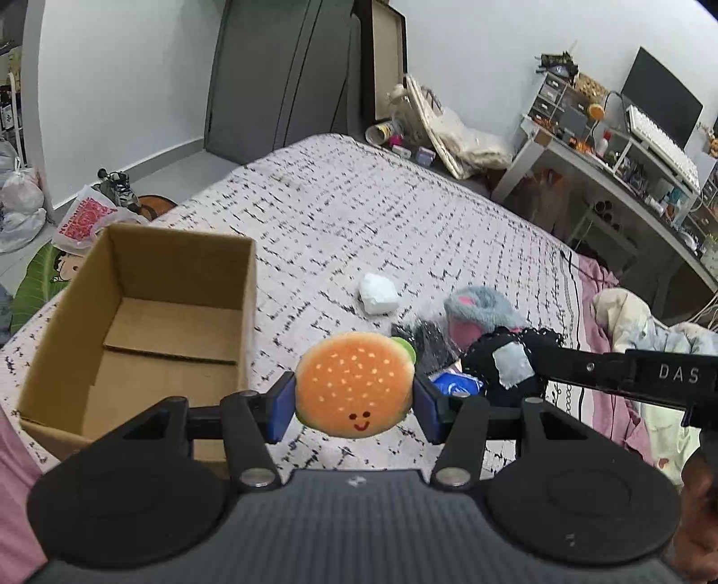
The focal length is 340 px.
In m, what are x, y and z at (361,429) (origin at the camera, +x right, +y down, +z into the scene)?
(0.003, 0.053, 0.128)

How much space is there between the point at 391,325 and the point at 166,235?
0.780 ft

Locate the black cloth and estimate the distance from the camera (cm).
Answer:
(507, 364), 17.6 cm

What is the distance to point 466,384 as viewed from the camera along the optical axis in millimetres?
302

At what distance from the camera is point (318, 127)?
4.177ft

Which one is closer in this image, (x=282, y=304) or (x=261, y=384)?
(x=261, y=384)

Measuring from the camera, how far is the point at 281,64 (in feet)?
3.743

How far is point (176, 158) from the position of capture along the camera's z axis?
4.448 feet

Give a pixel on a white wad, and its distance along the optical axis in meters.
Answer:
[378, 294], 0.368 meters

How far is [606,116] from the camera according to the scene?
762mm

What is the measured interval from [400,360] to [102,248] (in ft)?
0.898

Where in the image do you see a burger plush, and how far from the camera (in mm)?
(355, 384), 130 mm

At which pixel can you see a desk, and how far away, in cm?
(595,171), 60.7 cm

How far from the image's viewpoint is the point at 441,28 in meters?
0.861

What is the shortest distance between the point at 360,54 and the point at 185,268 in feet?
2.668

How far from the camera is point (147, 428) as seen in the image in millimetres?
75

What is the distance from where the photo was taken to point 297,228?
464 millimetres

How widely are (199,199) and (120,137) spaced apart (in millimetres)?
1042

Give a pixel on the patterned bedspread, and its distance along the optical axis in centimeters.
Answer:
(341, 225), 48.3 centimeters

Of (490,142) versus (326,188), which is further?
(490,142)

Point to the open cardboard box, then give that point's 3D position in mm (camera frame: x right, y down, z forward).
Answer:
(135,315), at (-223, 16, 284)

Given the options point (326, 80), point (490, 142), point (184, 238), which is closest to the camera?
point (184, 238)

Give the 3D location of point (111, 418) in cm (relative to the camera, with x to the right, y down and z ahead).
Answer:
(-20.4, 10.0, 21.1)
